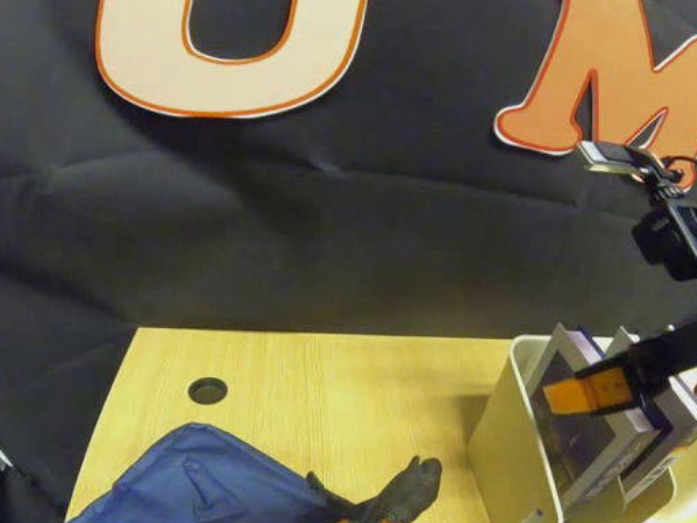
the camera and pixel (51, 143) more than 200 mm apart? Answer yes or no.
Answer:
yes
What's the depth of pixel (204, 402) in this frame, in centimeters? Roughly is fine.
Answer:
57 cm
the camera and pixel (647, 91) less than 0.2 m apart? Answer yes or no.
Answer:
no
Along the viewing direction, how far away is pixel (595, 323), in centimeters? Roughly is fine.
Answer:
75 cm
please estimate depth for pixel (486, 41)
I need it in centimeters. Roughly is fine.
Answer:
42 cm
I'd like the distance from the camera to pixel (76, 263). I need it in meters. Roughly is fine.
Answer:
0.56 m
